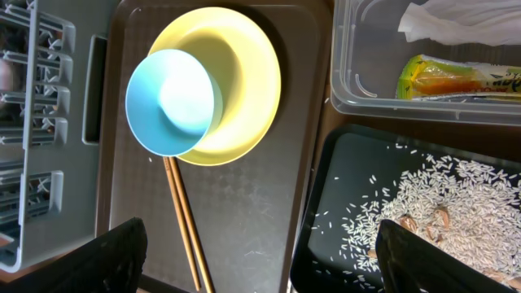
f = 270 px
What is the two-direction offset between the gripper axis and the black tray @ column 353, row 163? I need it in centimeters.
10 cm right, 6 cm down.

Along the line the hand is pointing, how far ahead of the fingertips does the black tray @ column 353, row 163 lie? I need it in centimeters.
18 cm.

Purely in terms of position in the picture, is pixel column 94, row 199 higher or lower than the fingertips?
Higher.

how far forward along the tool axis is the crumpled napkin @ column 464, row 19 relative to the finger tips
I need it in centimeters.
18 cm.

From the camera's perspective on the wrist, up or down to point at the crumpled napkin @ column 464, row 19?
Up.

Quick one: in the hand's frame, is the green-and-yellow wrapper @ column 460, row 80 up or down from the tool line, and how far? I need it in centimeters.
3 cm up.

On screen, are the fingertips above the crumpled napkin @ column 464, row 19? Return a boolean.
False.

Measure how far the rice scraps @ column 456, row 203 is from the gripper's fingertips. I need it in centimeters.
25 cm.

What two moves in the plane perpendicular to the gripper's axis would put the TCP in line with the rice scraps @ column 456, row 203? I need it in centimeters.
19 cm right, 9 cm down.

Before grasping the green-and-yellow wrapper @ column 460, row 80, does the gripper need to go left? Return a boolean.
False

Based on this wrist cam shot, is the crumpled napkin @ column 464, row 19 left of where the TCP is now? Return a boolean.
False

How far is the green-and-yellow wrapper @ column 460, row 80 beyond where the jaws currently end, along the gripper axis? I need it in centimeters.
16 cm.

